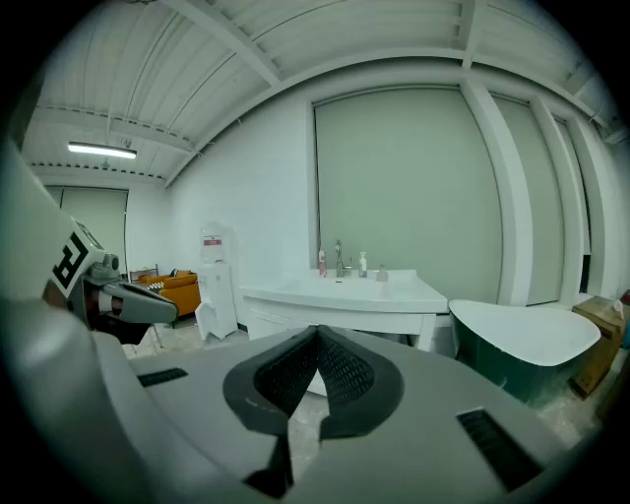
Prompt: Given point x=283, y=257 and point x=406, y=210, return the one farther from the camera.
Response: point x=283, y=257

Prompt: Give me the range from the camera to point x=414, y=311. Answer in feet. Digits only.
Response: 1.6

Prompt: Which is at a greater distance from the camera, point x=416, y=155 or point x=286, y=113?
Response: point x=286, y=113

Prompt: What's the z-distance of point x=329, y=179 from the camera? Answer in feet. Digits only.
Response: 4.1

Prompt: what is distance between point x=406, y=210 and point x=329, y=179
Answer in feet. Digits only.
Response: 2.3

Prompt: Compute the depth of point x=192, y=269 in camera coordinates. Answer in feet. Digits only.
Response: 7.1

